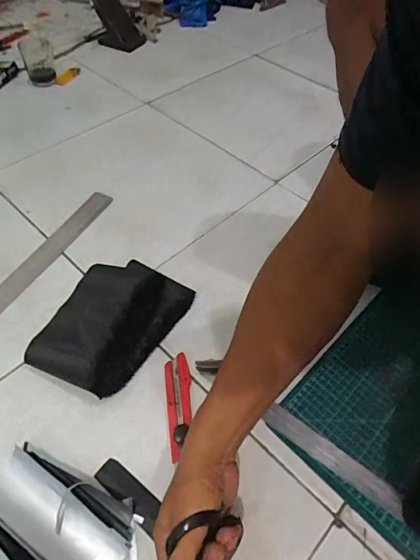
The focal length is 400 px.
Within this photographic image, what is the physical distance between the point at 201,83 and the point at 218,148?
0.30 metres

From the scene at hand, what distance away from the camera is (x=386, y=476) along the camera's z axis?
0.46 metres

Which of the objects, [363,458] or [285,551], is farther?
[363,458]

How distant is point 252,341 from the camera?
36.7 centimetres

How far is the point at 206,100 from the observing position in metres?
0.96

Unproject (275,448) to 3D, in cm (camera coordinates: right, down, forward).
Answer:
(7.7, 20.0, 47.2)

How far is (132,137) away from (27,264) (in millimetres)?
492

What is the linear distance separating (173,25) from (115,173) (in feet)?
2.57

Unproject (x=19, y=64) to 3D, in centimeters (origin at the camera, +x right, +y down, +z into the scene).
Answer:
(-43.8, -49.7, 90.8)

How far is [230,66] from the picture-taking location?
42.43 inches

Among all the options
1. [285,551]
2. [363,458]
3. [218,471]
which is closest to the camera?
[218,471]

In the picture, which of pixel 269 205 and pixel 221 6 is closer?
pixel 269 205

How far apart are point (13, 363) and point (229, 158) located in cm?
54.5

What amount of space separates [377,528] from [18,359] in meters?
0.47

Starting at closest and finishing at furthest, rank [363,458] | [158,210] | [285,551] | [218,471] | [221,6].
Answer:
[218,471], [285,551], [363,458], [158,210], [221,6]

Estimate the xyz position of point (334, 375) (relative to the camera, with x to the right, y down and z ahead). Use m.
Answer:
(0.167, 0.127, 0.527)

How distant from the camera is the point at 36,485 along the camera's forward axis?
429mm

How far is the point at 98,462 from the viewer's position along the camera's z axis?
46.2 cm

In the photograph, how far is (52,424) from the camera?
48.3cm

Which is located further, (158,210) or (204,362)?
(158,210)

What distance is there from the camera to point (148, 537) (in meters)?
0.41

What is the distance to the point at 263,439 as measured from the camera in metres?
0.48

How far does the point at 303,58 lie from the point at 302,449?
0.99 meters
